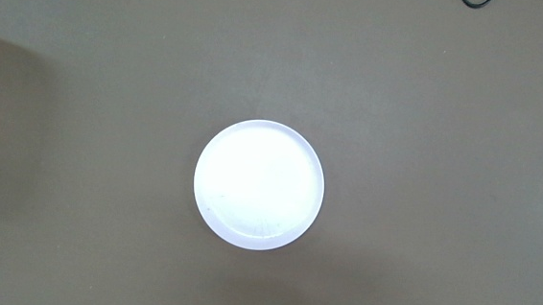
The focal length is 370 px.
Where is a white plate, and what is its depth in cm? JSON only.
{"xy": [259, 180], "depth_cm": 54.3}
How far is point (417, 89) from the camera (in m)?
0.528
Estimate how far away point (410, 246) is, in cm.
55.4
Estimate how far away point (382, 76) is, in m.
0.526
